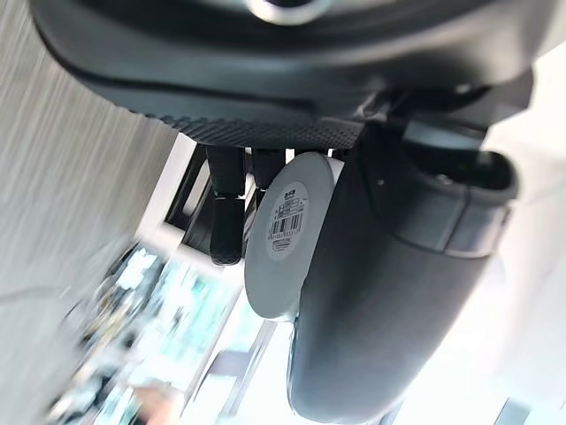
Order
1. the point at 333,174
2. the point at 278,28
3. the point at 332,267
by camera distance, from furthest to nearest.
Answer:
the point at 333,174, the point at 332,267, the point at 278,28

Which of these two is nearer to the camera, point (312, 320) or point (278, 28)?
point (278, 28)

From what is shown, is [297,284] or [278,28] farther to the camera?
[297,284]

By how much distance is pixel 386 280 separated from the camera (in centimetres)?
5.3

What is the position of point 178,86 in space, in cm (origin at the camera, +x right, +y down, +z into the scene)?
(-2.1, -2.5, 4.7)

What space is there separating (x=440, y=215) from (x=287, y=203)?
72 millimetres

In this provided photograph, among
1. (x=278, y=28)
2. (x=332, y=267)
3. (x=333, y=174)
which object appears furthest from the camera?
(x=333, y=174)

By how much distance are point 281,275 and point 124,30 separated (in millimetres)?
86

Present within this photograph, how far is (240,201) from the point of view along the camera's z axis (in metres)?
0.162

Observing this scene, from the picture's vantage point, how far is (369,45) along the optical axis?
0.039 meters

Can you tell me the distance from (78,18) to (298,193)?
0.255ft

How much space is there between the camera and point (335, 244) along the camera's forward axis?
6.1 centimetres

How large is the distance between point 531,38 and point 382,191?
3.0cm

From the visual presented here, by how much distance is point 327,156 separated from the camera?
0.105m

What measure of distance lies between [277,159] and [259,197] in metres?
0.033

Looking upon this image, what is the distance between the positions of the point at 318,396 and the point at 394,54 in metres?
0.081

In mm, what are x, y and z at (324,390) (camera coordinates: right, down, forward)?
(7, 45, 71)

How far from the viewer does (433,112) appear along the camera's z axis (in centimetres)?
4.6

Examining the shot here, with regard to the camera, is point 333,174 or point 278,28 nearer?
point 278,28

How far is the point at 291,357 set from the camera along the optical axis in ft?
0.258

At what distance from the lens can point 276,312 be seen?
104 millimetres

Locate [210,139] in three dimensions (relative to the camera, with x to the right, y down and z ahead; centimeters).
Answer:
(-3.2, -3.1, 9.7)

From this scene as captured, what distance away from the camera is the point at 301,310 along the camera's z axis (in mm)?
74
